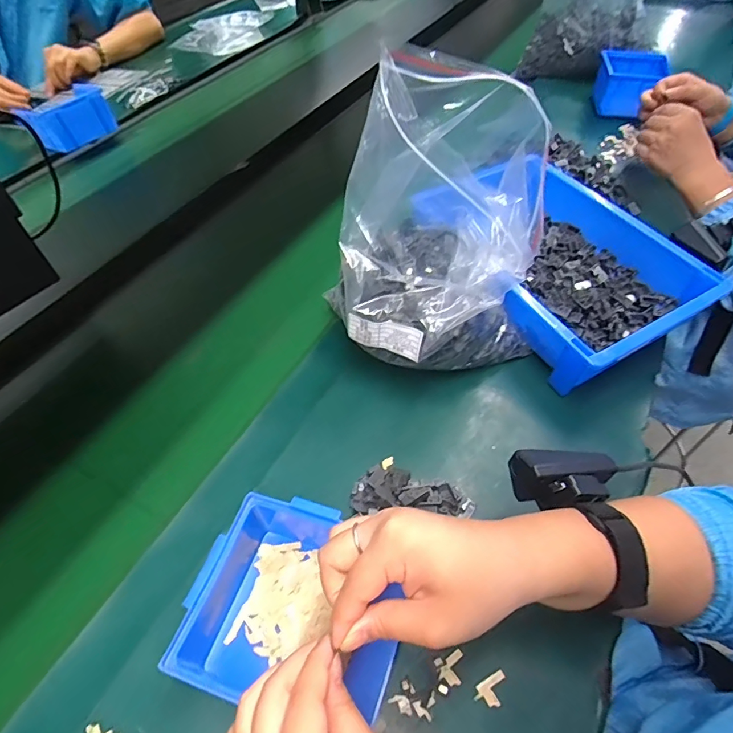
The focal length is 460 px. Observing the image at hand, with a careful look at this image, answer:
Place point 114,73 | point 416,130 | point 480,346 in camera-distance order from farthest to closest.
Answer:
point 114,73 → point 480,346 → point 416,130

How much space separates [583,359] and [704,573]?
0.20 m

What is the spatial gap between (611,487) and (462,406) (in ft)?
0.50

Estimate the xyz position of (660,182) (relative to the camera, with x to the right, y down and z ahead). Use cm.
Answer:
(43.7, -27.2, 68.0)

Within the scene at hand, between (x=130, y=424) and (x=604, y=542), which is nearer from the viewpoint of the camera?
(x=604, y=542)

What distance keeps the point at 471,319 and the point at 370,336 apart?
0.10 m

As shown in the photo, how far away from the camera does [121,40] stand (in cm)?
114.2

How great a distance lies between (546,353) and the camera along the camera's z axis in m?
0.48

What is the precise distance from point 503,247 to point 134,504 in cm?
40.7

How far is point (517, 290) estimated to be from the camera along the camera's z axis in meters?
0.46

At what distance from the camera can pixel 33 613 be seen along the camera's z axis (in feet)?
1.22

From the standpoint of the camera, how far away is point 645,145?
646mm

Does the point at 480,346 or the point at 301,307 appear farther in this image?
the point at 301,307

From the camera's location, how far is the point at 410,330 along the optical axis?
0.41 metres

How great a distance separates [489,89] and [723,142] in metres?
0.71

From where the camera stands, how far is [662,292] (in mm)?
530

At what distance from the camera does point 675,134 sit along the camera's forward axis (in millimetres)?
617

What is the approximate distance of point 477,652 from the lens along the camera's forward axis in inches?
13.08

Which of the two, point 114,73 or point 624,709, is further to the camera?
point 114,73

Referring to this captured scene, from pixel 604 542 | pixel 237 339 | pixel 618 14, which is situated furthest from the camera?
pixel 618 14

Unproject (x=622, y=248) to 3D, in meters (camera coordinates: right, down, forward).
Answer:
(0.316, -0.146, 0.565)

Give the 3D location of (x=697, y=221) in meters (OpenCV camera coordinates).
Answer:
(0.428, -0.187, 0.591)

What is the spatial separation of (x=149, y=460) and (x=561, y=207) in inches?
23.15
